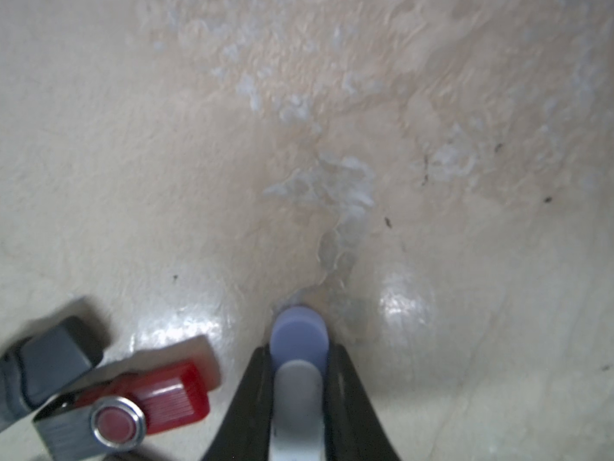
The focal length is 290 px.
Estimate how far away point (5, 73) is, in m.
0.09
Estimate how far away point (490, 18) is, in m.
0.08
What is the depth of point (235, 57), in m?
0.08
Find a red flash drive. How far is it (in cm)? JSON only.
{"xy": [97, 420], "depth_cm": 9.3}
